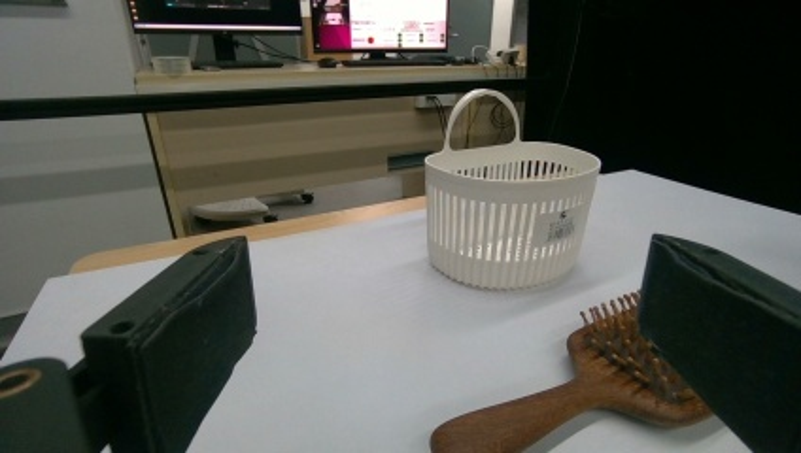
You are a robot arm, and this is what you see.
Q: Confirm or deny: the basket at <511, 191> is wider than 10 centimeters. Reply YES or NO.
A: YES
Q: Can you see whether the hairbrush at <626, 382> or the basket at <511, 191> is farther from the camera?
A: the basket
